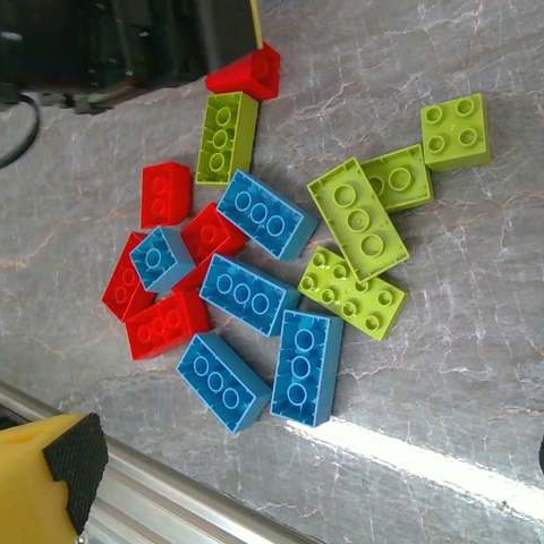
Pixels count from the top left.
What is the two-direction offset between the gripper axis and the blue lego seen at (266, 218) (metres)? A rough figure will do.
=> left by 0.03, down by 0.02
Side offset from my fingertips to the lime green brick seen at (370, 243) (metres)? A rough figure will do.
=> right by 0.03
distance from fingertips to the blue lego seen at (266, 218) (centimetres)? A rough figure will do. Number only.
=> 20
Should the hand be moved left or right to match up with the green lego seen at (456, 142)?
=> right
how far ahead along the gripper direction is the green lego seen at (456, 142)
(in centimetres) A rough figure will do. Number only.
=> 17
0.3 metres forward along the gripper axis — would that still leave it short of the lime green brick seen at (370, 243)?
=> No.
